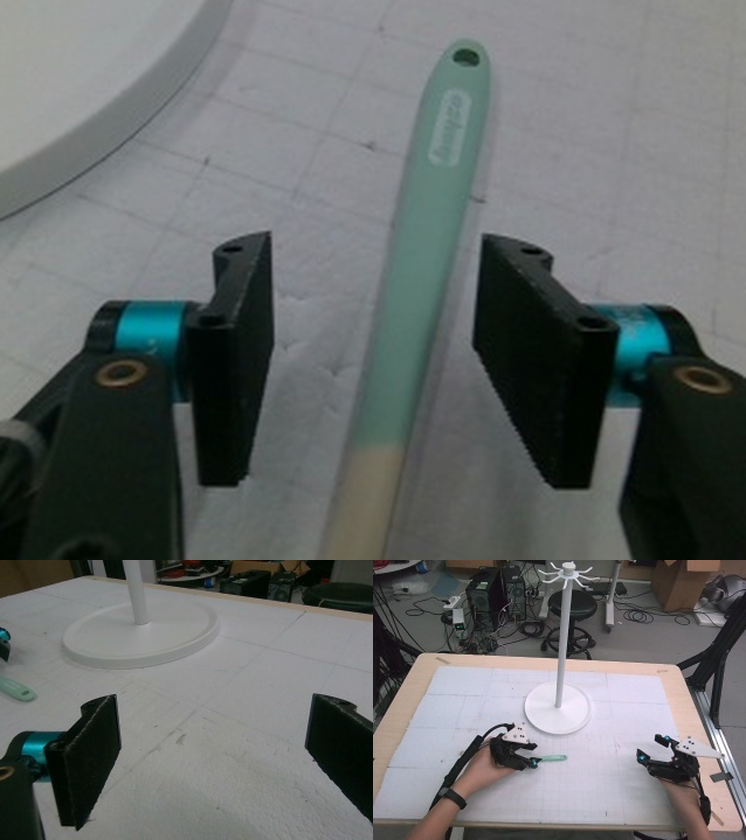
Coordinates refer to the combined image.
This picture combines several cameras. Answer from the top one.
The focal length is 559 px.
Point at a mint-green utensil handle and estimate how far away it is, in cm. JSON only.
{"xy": [426, 237], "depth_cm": 11.8}
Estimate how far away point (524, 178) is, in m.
0.13
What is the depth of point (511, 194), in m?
0.13
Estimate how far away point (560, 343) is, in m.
0.07
